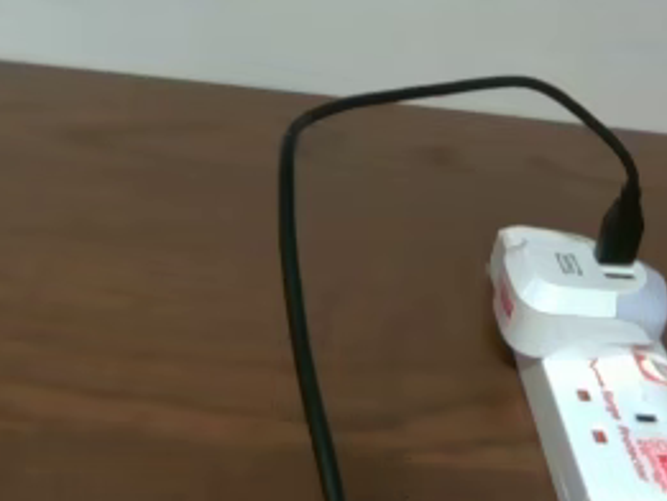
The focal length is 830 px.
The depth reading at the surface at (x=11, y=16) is 59 cm.
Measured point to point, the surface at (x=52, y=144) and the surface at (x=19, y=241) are 11 cm apart.
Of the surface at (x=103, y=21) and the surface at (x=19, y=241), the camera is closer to the surface at (x=19, y=241).
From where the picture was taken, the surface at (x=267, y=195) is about 48 cm away.
